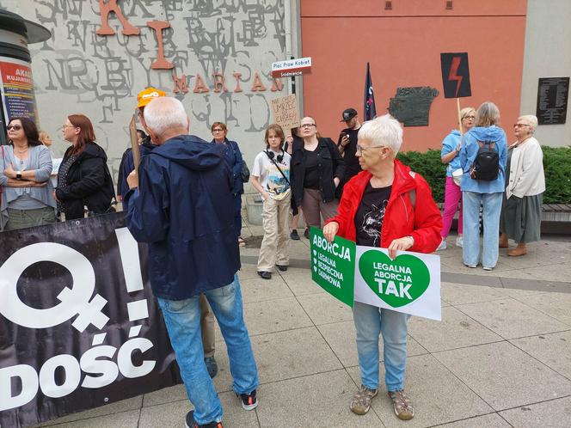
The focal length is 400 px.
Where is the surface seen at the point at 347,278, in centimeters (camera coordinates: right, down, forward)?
(36, 37, 232)

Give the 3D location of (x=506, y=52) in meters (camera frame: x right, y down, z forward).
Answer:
(5.55, -4.04, 10.10)

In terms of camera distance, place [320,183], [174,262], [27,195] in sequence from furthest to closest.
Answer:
[320,183], [27,195], [174,262]

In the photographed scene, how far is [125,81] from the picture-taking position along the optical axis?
28.4ft

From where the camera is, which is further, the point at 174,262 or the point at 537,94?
the point at 537,94

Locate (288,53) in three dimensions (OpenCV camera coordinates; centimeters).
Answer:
(7, -349, 878)

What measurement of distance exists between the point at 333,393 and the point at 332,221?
115 centimetres

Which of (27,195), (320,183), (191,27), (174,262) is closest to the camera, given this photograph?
(174,262)

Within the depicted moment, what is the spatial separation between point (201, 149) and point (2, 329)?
1.48 m

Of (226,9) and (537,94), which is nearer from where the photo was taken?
(226,9)

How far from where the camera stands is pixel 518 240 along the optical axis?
18.0 ft

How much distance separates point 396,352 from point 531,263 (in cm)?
383

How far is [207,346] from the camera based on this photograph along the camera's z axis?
9.50ft

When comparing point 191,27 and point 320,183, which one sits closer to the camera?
point 320,183

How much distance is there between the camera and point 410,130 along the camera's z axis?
1009 centimetres

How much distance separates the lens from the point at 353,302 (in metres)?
2.29

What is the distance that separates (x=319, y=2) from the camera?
9.19 metres

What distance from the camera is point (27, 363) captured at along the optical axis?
2273 mm

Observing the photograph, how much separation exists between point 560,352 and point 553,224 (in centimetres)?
405

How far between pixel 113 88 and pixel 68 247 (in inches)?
290

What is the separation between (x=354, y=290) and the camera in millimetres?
2361

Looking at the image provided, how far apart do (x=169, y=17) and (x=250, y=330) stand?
748 cm

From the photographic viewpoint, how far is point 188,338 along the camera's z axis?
2164 mm
